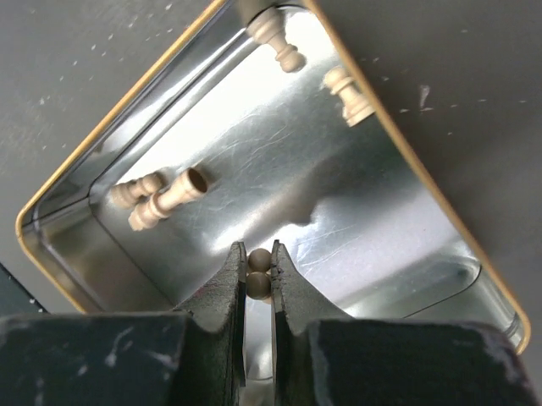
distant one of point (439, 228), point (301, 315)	point (439, 228)
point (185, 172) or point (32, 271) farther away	point (32, 271)
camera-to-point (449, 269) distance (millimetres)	185
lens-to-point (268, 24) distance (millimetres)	147
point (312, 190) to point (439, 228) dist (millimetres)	71
